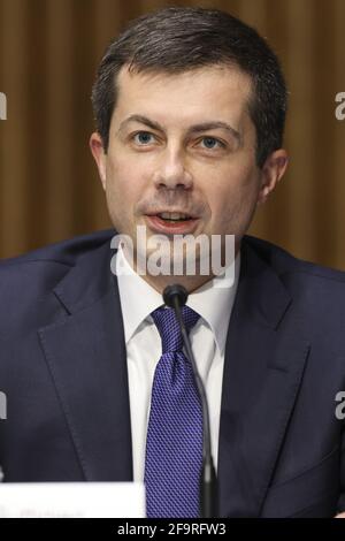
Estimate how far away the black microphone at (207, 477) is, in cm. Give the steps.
Opposite edges: (173, 285), (213, 517)
True span across the line of sight ≈ 20.2 cm
Span in pixels = sqrt((213 - 173)^2 + (517 - 285)^2) = 235 px
Focal length ≈ 3740 px
Depth = focal length * true span / span in pixels = 3740 * 20.2 / 235 = 321.5 cm
